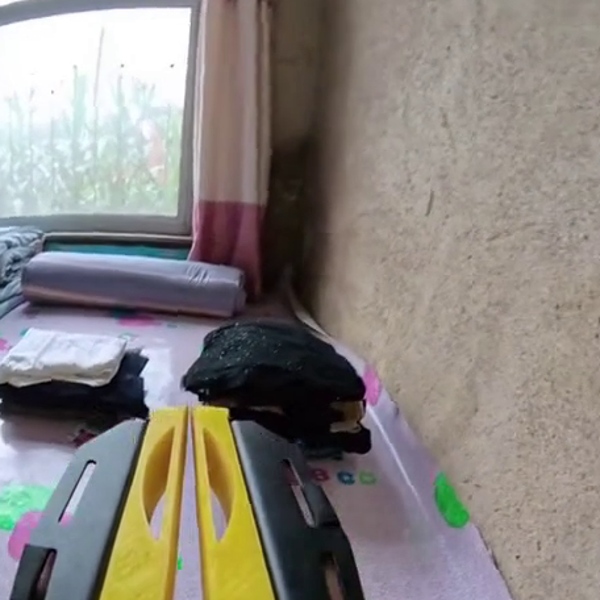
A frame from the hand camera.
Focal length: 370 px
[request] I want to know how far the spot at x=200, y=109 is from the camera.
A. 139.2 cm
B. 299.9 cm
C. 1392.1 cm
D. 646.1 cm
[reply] A
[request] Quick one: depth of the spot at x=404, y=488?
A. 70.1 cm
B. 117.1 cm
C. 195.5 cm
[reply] A
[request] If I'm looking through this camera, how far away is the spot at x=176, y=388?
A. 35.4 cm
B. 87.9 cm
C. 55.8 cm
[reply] B
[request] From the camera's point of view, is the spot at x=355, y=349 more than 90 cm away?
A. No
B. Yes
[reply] B
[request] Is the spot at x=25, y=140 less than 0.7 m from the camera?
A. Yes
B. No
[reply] B
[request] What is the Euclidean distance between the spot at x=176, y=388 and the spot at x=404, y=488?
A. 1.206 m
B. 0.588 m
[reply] B
